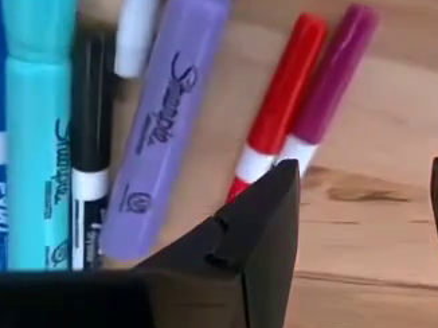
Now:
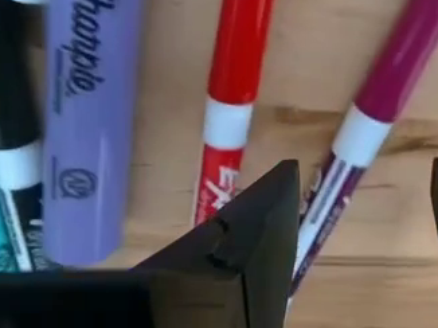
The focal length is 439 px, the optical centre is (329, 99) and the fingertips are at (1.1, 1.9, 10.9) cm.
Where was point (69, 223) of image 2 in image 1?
[125, 230]
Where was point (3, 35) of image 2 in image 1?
[104, 96]
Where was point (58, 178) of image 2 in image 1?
[127, 197]
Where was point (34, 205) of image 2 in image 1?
[96, 212]
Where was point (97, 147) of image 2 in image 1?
[156, 179]
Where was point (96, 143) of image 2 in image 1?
[156, 176]
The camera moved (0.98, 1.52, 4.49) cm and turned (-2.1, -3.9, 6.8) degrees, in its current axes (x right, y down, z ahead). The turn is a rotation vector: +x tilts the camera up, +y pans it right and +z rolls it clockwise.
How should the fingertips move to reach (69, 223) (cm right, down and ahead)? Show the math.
In image 1: (125, 230)
Lens distortion: small
Corrected for the turn = (125, 230) rotated by (2.1, 3.9, -6.8) degrees = (177, 230)
Disparity in x = 177 - 69 = 108 px
Pixels from centre = 177 - 329 = -152 px
Depth = (focal length × move right - pixels from centre × move ahead) / disparity = (439 × 0.98 - (-152) × 4.49) / 108 = (430.22 - (-682.48)) / 108 = 1112.7 / 108 = 10.3 cm
Right of the camera = (x - centre x) × depth / focal length = (69 - 329) × 10.3 / 439 = -6.1 cm
Down from the camera = (y - centre y) × depth / focal length = (223 - 99) × 10.3 / 439 = 2.9 cm
Offset = (right, down, depth) - fingertips = (-6.1, 2.9, 10.3) - (1.1, 1.9, 10.9) = (-7.2, 1.0, -0.6) cm
Is that point where the fingertips would close? no
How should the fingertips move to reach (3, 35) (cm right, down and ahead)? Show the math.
In image 1: (104, 96)
Lens distortion: small
Corrected for the turn = (104, 96) rotated by (2.1, 3.9, -6.8) degrees = (141, 104)
Disparity in x = 141 - 3 = 138 px
Pixels from centre = 141 - 329 = -188 px
Depth = (focal length × move right - pixels from centre × move ahead) / disparity = (439 × 0.98 - (-188) × 4.49) / 138 = (430.22 - (-844.12)) / 138 = 1274.34 / 138 = 9.2 cm
Right of the camera ≈ -7.0 cm
Down from the camera ≈ -1.4 cm
Offset = (right, down, depth) - fingertips = (-7.0, -1.4, 9.2) - (1.1, 1.9, 10.9) = (-8.1, -3.3, -1.7) cm
Is that point where the fingertips would close? no
